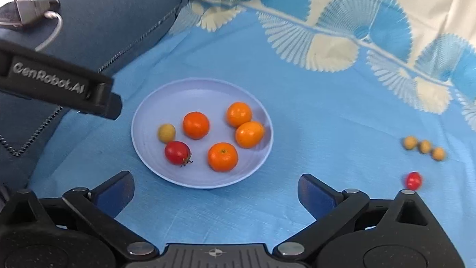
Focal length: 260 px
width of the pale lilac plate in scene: 19.1 centimeters
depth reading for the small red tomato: 29.4 centimeters
